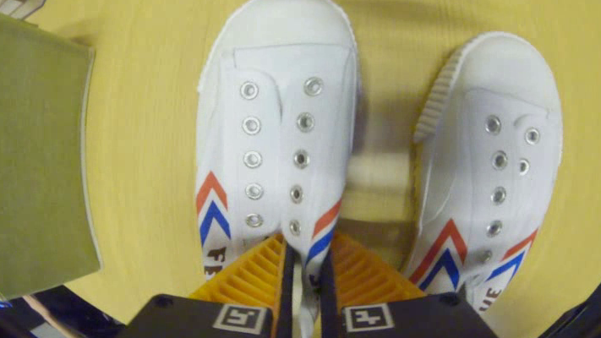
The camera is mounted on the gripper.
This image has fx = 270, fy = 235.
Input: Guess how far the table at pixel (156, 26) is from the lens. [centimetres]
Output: I'd say 16.7 cm.
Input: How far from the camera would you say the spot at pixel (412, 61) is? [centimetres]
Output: It's about 14.2 cm away.
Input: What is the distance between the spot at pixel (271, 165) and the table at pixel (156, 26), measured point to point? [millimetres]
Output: I'd say 164 mm.
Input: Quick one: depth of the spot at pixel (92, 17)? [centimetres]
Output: Its depth is about 17.8 cm.
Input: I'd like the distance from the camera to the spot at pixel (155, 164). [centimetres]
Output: 17.6 cm or so.
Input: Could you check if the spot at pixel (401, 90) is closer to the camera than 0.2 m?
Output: yes
